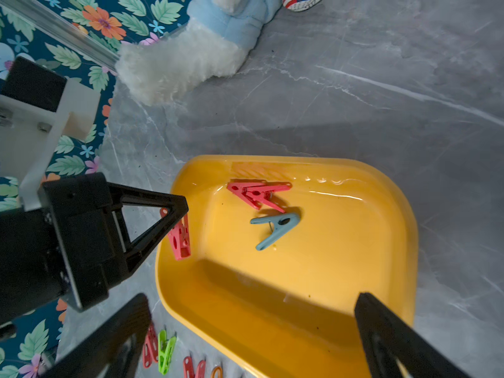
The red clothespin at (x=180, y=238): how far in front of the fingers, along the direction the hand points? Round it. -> 11 cm.
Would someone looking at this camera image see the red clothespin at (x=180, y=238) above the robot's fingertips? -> Yes.
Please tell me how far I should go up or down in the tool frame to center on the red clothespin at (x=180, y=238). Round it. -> 6 cm down.
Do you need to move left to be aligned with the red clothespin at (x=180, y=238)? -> Yes.
